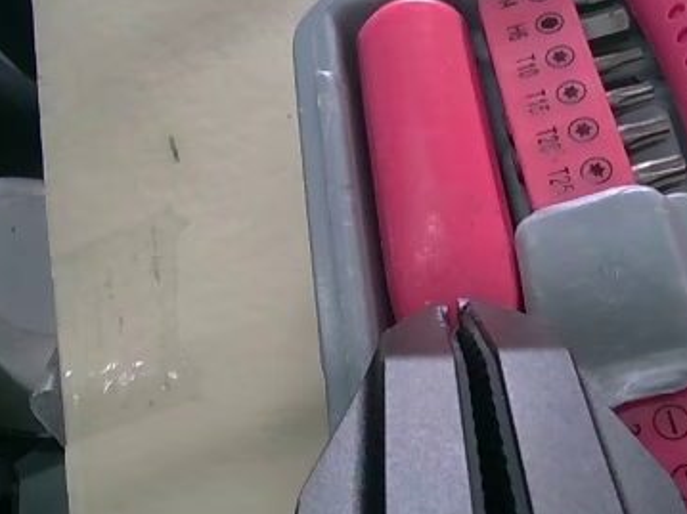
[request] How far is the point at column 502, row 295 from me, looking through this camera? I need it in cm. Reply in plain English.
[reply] The range from the camera to the point at column 502, row 295 is 10.9 centimeters.
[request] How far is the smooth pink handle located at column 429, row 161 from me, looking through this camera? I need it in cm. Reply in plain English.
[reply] The estimated depth of the smooth pink handle located at column 429, row 161 from the camera is 12.0 centimeters.
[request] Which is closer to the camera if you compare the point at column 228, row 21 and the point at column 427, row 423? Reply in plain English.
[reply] Measured from the camera, the closer of the point at column 228, row 21 and the point at column 427, row 423 is the point at column 427, row 423.
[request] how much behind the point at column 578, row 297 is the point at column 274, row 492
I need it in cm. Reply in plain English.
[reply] The difference in camera distance, the point at column 274, row 492 minus the point at column 578, row 297, is 2.7 centimeters.
